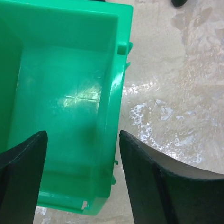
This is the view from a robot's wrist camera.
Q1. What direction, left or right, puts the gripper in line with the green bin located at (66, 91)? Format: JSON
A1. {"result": "left"}

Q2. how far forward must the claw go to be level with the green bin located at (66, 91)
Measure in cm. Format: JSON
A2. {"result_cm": 7.2}

